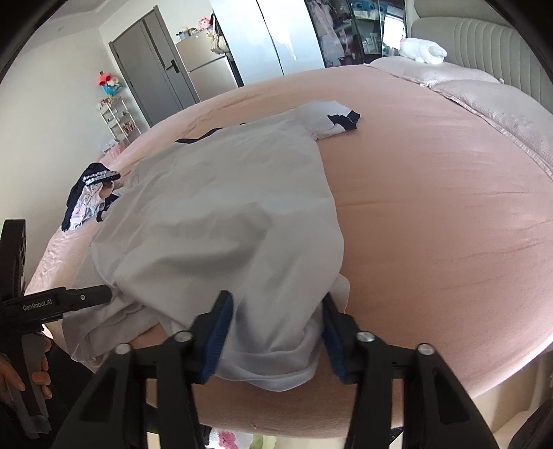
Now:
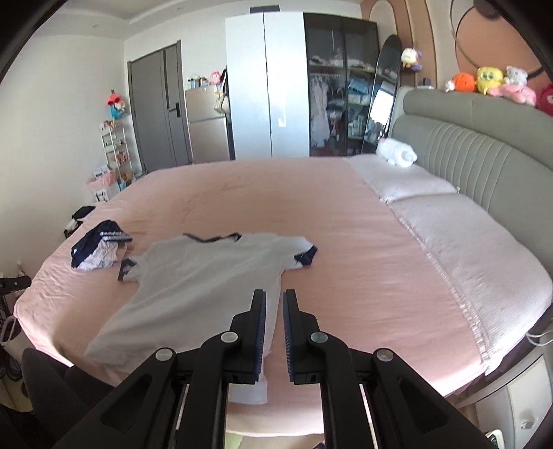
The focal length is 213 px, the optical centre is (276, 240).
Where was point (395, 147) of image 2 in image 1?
[419, 44]
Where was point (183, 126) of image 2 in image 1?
[184, 78]
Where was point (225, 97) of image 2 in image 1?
[220, 37]
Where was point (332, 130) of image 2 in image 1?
[346, 49]
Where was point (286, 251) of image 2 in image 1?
[314, 116]
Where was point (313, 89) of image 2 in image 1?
[313, 10]
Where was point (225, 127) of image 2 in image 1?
[229, 65]
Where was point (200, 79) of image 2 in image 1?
[189, 30]
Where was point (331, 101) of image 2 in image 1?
[337, 20]
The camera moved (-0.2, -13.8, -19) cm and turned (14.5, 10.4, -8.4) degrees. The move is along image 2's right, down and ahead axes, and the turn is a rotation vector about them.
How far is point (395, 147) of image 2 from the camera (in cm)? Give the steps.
Match in image 1: (419, 44)
Lens distortion: too large to triangulate
Depth by eye ≈ 103.3 cm
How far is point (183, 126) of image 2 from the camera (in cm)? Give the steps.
Match in image 1: (184, 78)
Lens distortion: too large to triangulate
Depth by eye ≈ 234.4 cm
